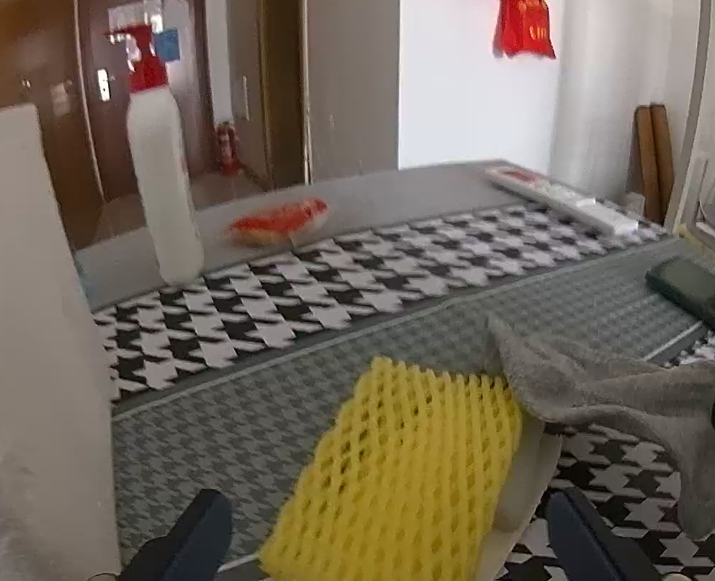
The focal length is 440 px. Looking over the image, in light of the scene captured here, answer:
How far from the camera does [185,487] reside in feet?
0.54

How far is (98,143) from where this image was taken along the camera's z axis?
303.6 cm

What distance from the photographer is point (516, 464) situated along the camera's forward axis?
0.15 metres

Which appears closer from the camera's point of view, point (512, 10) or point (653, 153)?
point (512, 10)

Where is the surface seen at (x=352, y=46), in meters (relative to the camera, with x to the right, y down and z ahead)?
(-0.034, -0.907, 1.463)

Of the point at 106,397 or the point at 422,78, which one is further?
the point at 422,78

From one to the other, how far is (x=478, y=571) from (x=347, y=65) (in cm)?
169.7

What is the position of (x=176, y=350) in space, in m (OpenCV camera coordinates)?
(-0.109, 0.033, 0.250)

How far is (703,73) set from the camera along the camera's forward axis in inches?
34.93

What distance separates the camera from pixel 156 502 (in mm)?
158

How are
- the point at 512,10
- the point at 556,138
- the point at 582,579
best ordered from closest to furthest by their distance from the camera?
the point at 582,579, the point at 512,10, the point at 556,138

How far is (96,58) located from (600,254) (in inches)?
148.58

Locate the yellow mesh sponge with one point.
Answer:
[406, 495]

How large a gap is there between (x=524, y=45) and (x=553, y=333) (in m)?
1.42

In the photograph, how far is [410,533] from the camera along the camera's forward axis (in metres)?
0.12

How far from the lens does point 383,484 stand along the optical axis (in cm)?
13.7

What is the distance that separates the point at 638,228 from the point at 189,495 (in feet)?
1.57

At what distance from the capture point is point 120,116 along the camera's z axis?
3035mm
